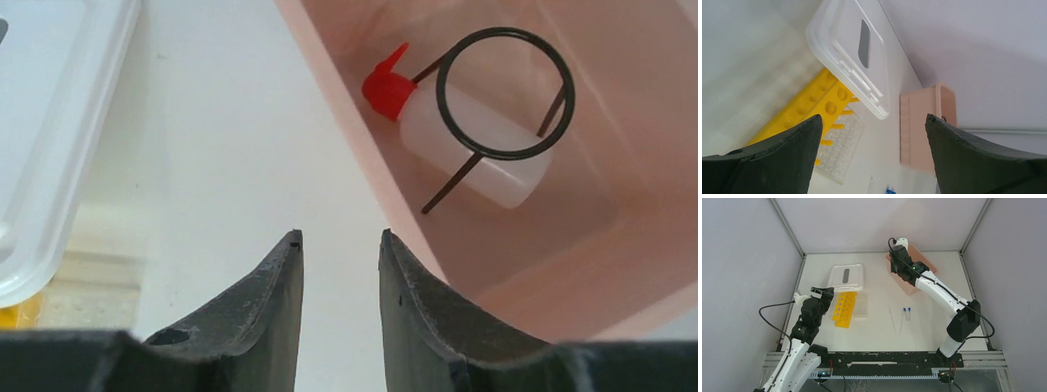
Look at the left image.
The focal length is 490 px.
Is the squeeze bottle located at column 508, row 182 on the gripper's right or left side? right
